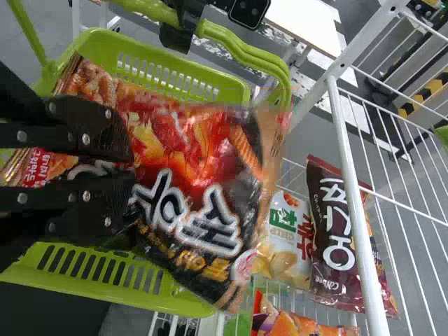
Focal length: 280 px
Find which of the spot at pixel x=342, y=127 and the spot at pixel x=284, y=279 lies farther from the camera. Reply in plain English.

My answer is the spot at pixel x=284, y=279.

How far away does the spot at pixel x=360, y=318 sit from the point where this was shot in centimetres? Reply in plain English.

Somewhere near 48.0cm.

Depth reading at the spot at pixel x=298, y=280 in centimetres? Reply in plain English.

I'd say 43.4cm.

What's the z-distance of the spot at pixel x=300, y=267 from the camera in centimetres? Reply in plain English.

It's about 43.4cm away.

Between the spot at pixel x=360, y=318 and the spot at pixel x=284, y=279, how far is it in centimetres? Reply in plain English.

Just about 17.4cm.

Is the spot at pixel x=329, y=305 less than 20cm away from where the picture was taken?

No.

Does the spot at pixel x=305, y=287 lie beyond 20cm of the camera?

Yes.

